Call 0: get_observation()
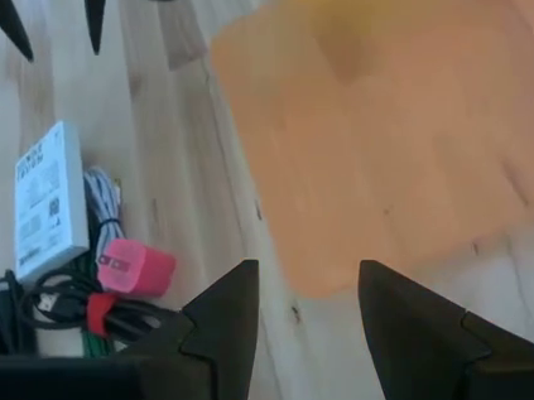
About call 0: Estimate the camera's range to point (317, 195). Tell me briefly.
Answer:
That's 288 millimetres.
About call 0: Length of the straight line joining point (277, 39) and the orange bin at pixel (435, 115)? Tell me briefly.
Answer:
Estimated: 143 millimetres.
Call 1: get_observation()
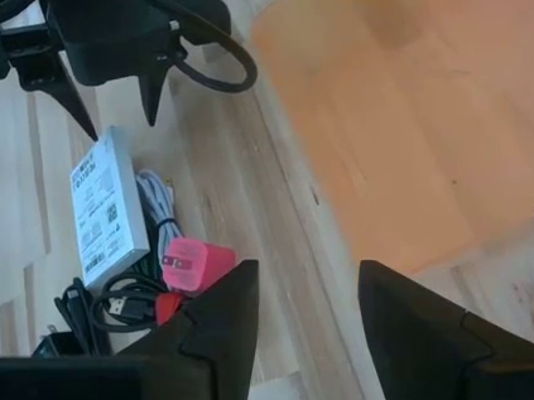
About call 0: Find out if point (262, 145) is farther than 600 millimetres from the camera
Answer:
no
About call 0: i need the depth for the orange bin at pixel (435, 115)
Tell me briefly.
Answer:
The camera is 275 millimetres from the orange bin at pixel (435, 115).
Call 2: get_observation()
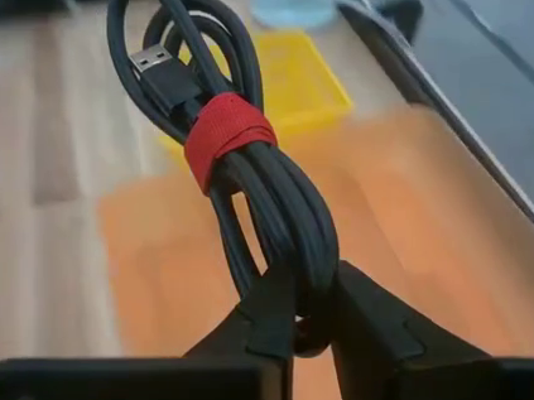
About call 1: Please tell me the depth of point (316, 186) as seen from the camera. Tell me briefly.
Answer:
Maybe 292 millimetres.
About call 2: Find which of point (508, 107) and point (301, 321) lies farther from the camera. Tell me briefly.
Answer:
I'd go with point (508, 107).
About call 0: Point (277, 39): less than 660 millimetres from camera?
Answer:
yes
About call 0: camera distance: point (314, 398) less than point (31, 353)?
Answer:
yes
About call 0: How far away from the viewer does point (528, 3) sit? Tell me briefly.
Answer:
275 millimetres or so.
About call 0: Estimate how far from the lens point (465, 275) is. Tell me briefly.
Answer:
Point (465, 275) sits about 241 millimetres away.
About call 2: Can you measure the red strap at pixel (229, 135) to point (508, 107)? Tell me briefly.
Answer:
Approximately 1903 millimetres.
